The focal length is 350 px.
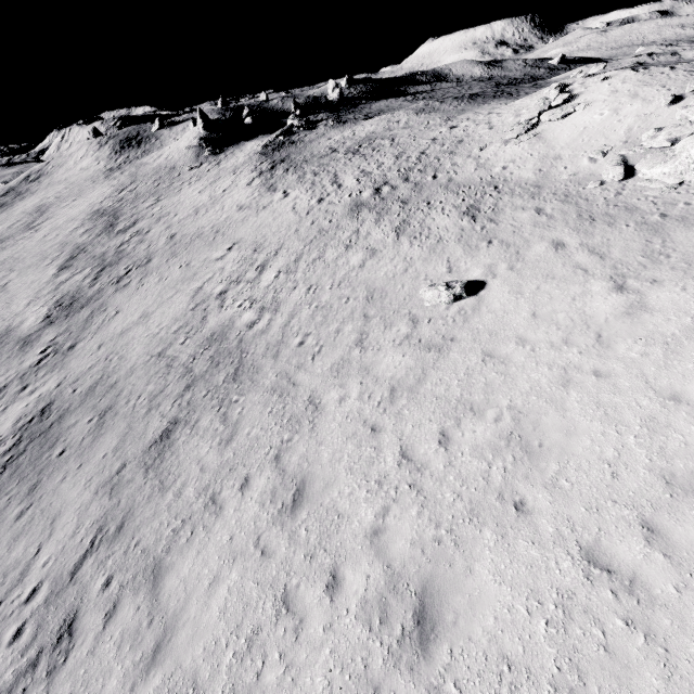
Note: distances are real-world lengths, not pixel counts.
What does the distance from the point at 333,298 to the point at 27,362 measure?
716 inches

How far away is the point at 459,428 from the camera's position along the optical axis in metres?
9.03

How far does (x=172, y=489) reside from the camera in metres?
11.1

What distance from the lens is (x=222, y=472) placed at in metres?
11.0

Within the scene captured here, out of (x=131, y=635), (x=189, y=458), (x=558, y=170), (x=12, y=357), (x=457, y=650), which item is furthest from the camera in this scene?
(x=12, y=357)

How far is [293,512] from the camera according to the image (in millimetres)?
9000

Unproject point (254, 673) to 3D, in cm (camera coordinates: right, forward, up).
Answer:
(-177, 663, -625)

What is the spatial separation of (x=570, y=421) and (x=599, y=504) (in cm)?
201

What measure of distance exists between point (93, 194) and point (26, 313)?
1366 inches

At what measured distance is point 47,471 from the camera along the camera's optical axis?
43.4ft

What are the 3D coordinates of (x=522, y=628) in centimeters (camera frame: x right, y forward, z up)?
(286, 567, -460)

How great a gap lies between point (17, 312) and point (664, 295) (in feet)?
120

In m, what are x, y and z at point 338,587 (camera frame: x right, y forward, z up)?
(-0.17, 7.23, -5.00)

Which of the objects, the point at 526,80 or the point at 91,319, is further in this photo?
the point at 526,80

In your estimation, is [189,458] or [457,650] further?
[189,458]

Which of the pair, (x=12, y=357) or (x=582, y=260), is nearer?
(x=582, y=260)

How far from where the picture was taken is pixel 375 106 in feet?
233

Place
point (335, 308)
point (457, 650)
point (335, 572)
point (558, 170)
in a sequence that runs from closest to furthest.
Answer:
point (457, 650) < point (335, 572) < point (335, 308) < point (558, 170)

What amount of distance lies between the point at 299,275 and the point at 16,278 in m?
30.2

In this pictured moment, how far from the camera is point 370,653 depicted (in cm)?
620

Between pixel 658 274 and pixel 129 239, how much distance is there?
36628mm

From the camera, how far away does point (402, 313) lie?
45.8ft

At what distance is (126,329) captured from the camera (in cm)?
2014
